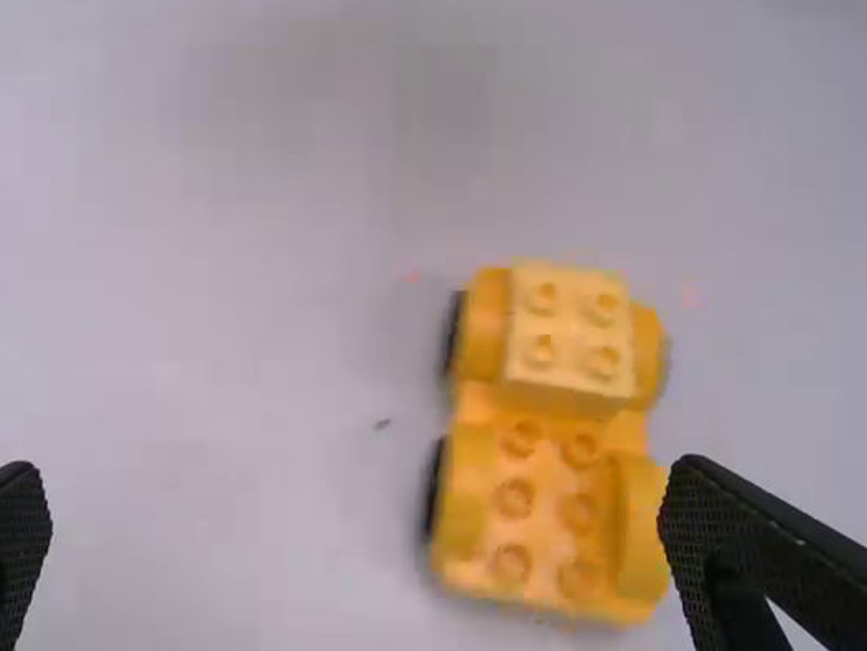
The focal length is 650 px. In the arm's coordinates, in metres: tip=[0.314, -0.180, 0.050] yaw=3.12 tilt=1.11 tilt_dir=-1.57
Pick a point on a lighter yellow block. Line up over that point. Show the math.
Lighter yellow block: pixel (571, 338)
Where the gripper would land: (370, 600)
Offset right in the picture ≈ 0.053 m
Offset up in the picture ≈ 0.053 m
Picture right, in the arm's axes = (cos(yaw), sin(yaw)) = (cos(3.12), sin(3.12)) = (-1.000, 0.022)
Picture up, in the arm's axes = (-sin(yaw), cos(yaw)) = (-0.022, -1.000)
Move = offset right * picture right + offset up * picture up = 0.053 * (-1.000, 0.022) + 0.053 * (-0.022, -1.000) = (-0.054, -0.052) m
New position = tip + move = (0.314, -0.180) + (-0.054, -0.052) = (0.260, -0.232) m
Distance to move = sqrt((-0.054)^2 + (-0.052)^2) = 0.075 m
Lined up before the move (within 0.02 m)? 0.075 >= 0.02, so no
